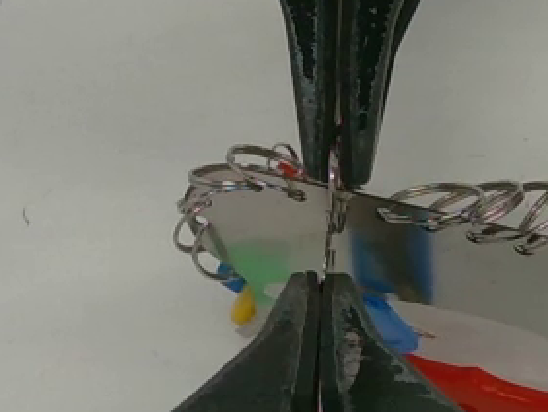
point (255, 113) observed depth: 11.4 in
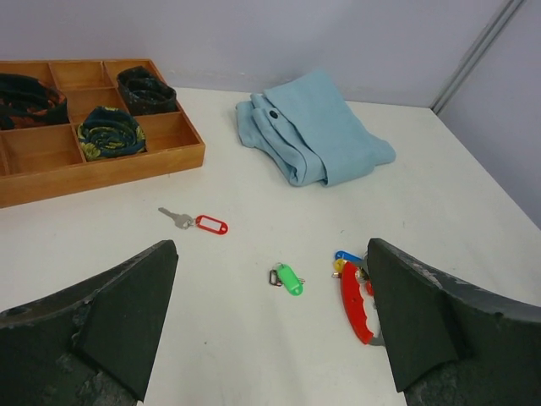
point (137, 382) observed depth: 4.1 in
